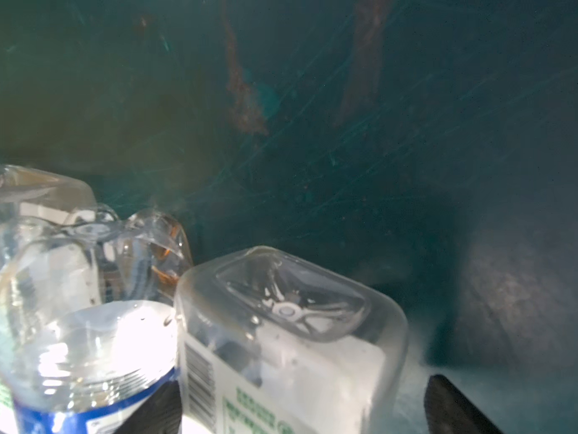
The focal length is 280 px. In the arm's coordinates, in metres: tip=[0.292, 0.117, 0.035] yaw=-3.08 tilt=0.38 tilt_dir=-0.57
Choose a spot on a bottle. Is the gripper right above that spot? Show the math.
Bottle: pixel (74, 286)
Where the gripper would land: (291, 391)
Offset right in the image: about -0.060 m
Offset up in the image: about 0.038 m
Image right, in the arm's axes = (cos(yaw), sin(yaw)) = (cos(-3.08), sin(-3.08)) = (-0.998, -0.062)
Image up, in the arm's axes = (-sin(yaw), cos(yaw)) = (0.062, -0.998)
Move = offset right * image right + offset up * image up = -0.060 * (-0.998, -0.062) + 0.038 * (0.062, -0.998) = (0.062, -0.034) m
Goal = tip + move = (0.292, 0.117) + (0.062, -0.034) = (0.354, 0.083) m
Length of the move = sqrt(0.062^2 + (-0.034)^2) = 0.071 m
Lined up (within 0.02 m)? 0.071 >= 0.02, so no
